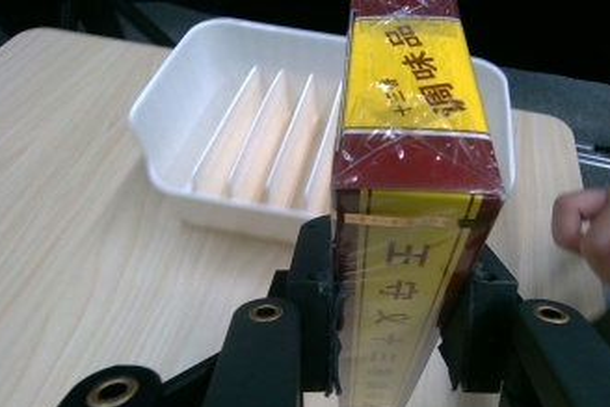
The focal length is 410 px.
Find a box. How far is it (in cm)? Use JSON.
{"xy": [413, 186], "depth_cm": 6.0}
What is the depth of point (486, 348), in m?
0.08
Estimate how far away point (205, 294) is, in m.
0.28
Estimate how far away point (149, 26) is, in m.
1.38
